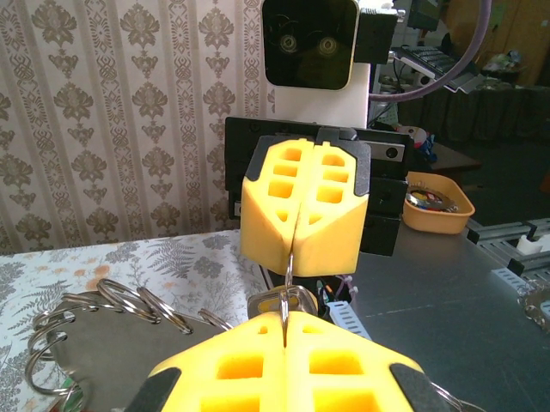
- viewer distance to point (336, 354): 7.2 cm.
- point (47, 288) depth from viewpoint: 60.2 cm.
- measured depth of point (85, 229): 77.3 cm.
- farther from lens, point (33, 292) or point (43, 249): Point (43, 249).
- point (381, 372) camera range: 6.2 cm.
- point (156, 281) camera distance: 63.4 cm.
- distance from point (336, 354) to point (47, 288): 69.3 cm.
